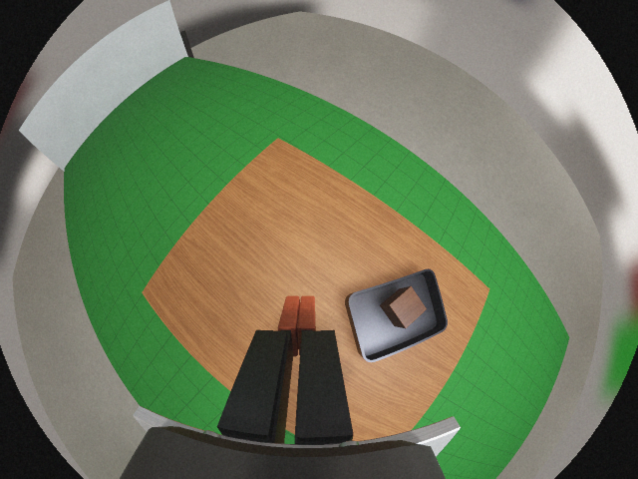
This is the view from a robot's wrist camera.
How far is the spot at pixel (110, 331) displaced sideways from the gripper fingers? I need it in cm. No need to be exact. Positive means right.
-37

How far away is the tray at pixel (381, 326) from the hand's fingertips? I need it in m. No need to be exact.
0.16

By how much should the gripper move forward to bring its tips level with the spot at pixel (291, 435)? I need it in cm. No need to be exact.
2

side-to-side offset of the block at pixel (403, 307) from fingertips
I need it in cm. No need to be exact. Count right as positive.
+12

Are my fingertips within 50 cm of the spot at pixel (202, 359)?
yes

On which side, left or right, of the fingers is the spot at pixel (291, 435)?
left

